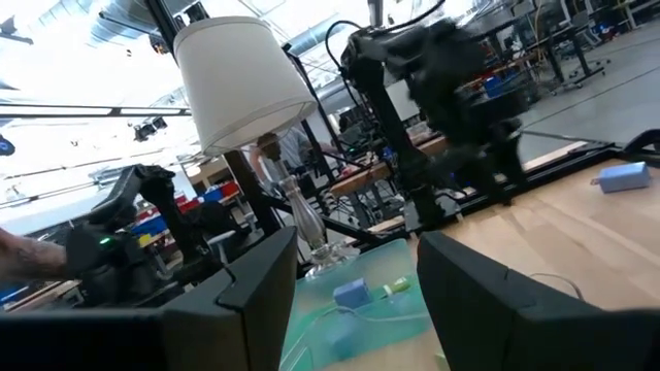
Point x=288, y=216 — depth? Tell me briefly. I'd say 79.8 cm.
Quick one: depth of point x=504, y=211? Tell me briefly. The camera is 65.4 cm from point x=504, y=211.
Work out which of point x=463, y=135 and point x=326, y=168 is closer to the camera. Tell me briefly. The nearer one is point x=463, y=135.
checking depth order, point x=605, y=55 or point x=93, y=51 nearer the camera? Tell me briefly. Pretty sure it's point x=93, y=51.
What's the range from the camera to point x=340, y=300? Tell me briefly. 52.1 cm, roughly.
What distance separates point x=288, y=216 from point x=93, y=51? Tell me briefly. approx 324.8 cm
